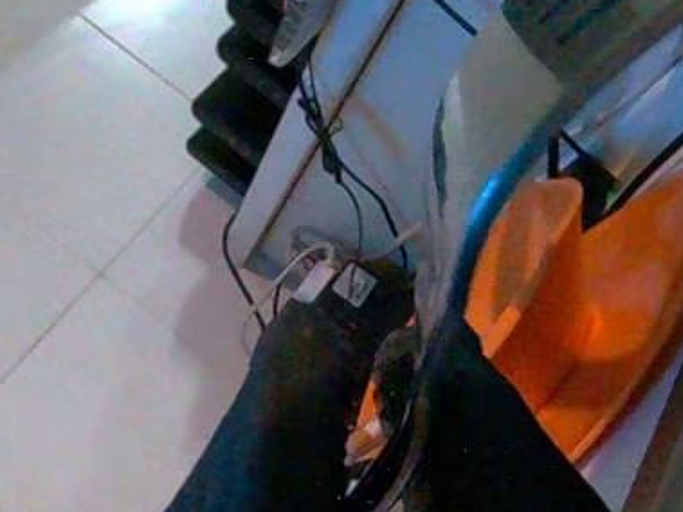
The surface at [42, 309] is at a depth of 83 cm.
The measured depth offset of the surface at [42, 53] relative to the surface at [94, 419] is 14 cm.
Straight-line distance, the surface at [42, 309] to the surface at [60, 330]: 3 cm.
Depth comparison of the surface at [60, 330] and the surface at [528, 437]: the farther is the surface at [60, 330].
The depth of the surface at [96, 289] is 86 cm.
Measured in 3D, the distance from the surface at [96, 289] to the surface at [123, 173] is 16 cm.
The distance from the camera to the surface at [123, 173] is 92 cm.
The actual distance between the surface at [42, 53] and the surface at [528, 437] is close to 101 cm.
